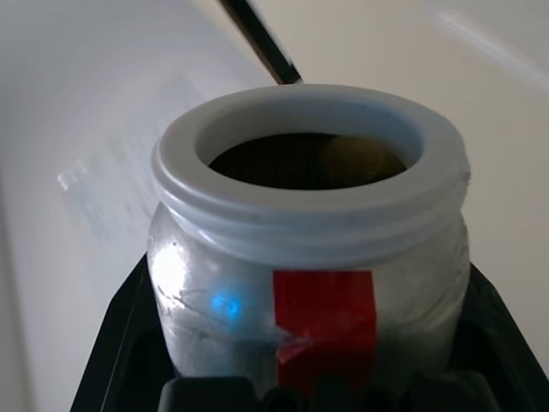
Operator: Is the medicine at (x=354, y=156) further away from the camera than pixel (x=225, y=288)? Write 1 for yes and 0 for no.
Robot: 1
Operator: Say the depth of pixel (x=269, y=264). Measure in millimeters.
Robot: Approximately 71 mm.
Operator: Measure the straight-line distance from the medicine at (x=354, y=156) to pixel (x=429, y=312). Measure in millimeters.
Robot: About 39 mm, straight-line.
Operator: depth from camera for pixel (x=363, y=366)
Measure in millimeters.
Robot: Maybe 69 mm.
